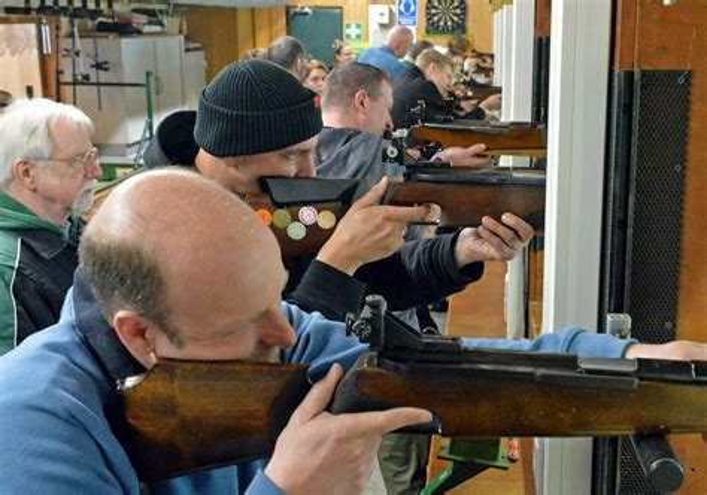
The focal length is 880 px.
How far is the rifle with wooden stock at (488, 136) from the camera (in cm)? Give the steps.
Endpoints: (409, 132), (547, 140)
True span ≈ 37.3 cm
Span in pixels = √((547 - 409)² + (140 - 132)²) = 138 px
Depth = focal length × true span / span in pixels = 880 × 37.3 / 138 = 237.9 cm
